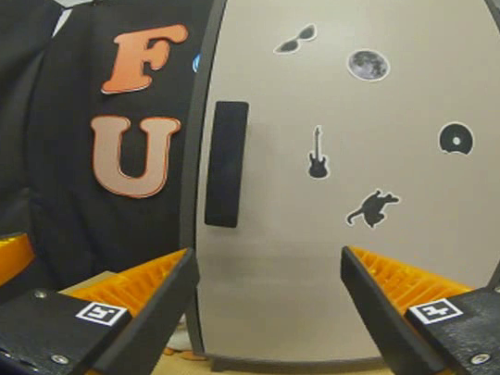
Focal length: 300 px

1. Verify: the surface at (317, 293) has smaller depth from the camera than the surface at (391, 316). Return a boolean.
false
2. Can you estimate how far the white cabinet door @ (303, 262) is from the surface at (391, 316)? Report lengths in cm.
20.9
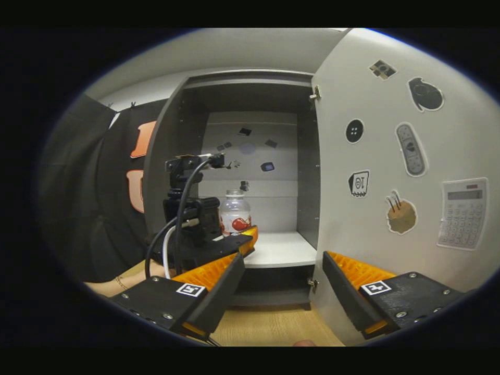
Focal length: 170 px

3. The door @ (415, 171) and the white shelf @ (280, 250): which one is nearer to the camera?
door
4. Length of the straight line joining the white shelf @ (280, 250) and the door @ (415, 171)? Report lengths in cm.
42.5
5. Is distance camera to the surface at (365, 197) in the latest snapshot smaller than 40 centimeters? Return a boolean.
true
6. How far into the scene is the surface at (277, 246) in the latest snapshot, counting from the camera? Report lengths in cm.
46.5
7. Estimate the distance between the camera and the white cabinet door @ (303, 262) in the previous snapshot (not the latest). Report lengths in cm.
29.1
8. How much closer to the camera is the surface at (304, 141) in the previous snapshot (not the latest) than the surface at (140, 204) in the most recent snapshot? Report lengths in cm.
54.2
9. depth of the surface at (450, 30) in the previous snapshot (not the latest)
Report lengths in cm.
26.0
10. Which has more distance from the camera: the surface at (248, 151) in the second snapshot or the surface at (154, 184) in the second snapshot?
surface at (248, 151) in the second snapshot
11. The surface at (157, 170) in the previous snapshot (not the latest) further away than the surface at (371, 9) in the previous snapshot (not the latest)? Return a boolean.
true
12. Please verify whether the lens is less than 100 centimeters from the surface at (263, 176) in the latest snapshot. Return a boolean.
true
